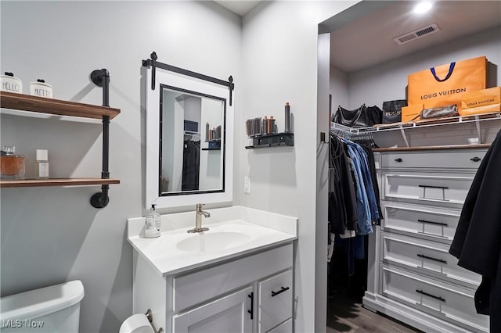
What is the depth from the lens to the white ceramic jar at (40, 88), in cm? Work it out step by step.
Edges: (29, 88), (52, 88)
Real size across the view ≈ 10.3 cm
Size in pixels = 52 - 29 = 23 px
Focal length ≈ 230 px
Distance = focal length * real size / size in pixels = 230 * 10.3 / 23 = 103.0 cm
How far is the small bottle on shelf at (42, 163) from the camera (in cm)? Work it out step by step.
Edges: (42, 149), (42, 178)
Real size across the view ≈ 13.7 cm
Size in pixels = 178 - 149 = 29 px
Distance = focal length * real size / size in pixels = 230 * 13.7 / 29 = 108.7 cm
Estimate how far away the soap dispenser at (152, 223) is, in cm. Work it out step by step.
Edges: (152, 203), (152, 238)
Real size across the view ≈ 20.9 cm
Size in pixels = 238 - 203 = 35 px
Distance = focal length * real size / size in pixels = 230 * 20.9 / 35 = 137.3 cm
